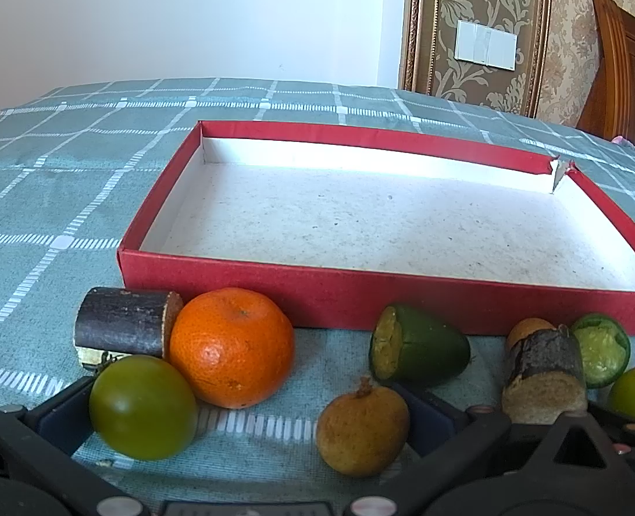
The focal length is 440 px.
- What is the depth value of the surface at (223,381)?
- 0.128 m.
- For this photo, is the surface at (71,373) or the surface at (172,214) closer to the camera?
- The surface at (71,373).
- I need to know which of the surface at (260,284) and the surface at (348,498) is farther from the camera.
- The surface at (260,284).
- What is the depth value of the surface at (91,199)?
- 0.262 m.
